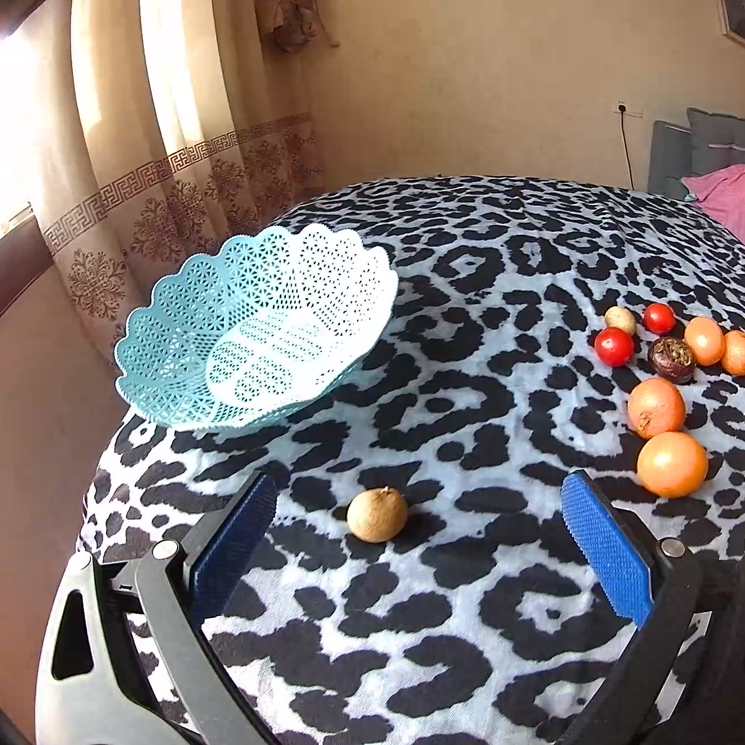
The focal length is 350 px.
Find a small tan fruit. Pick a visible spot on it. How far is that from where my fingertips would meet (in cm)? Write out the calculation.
Where the fingertips would meet: at (415, 468), depth ~ 13.1 cm
Small tan fruit: at (377, 514), depth ~ 15.3 cm
Forward = object depth - fingertip depth = 15.3 - 13.1 = 2.2 cm
Right of the fingertips ~ -1.8 cm
Down from the fingertips ~ 2.9 cm
Straight-line distance = sqrt(forward**2 + right**2 + down**2) = sqrt(2.2**2 + (-1.8)**2 + 2.9**2) = 4.1 cm
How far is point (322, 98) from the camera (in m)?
1.22
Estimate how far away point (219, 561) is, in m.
0.07
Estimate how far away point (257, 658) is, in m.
0.12
